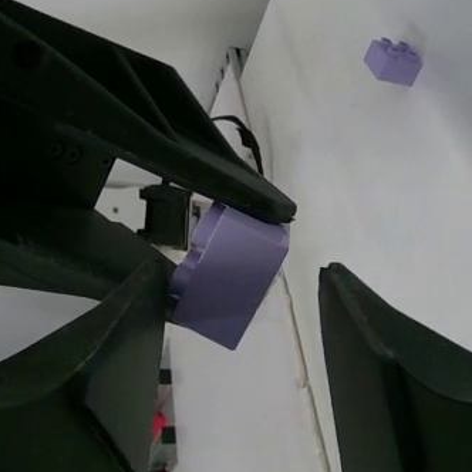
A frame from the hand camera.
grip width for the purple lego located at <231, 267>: 2.2 centimeters.
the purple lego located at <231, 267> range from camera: 14.3 centimeters.
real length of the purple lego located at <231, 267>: 3.3 centimeters.
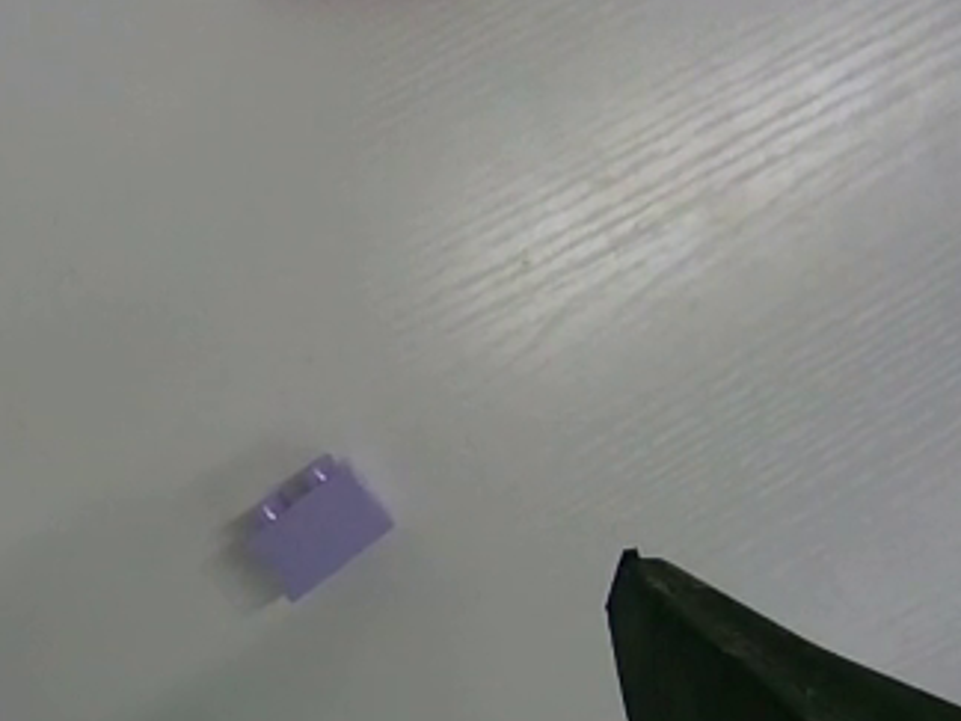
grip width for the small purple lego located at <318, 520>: 3.1 centimeters.
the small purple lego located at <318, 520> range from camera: 28.4 centimeters.
